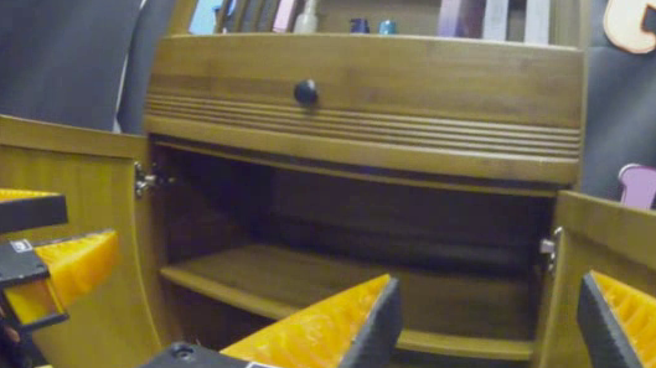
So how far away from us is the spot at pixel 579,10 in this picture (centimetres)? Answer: 30.7 cm
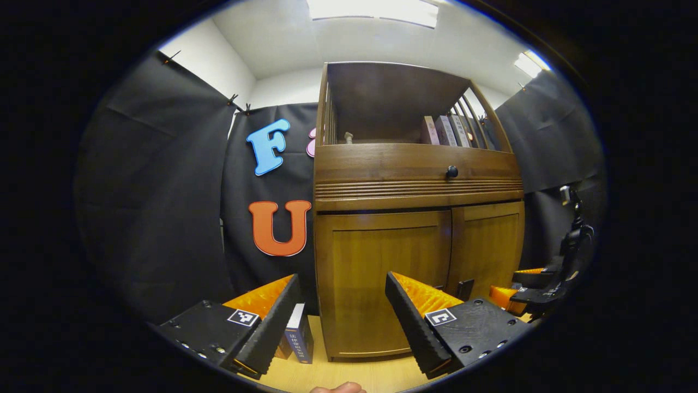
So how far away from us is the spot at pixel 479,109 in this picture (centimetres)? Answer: 94.0 cm
